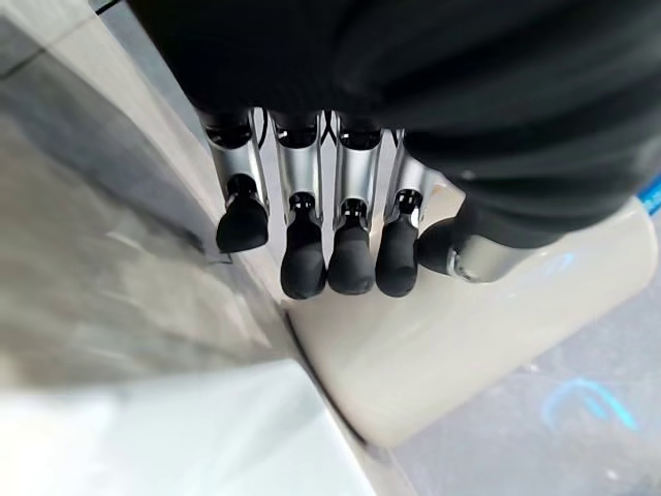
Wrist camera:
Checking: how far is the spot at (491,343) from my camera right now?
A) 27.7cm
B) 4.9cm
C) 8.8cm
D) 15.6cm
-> D)
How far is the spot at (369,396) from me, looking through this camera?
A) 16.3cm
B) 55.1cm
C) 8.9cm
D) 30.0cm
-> A)
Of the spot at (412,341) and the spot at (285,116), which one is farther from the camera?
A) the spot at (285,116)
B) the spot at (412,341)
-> B)
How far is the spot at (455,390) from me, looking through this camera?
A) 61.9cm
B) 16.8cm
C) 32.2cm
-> B)
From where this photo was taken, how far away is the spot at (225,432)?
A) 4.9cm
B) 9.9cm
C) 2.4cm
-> B)
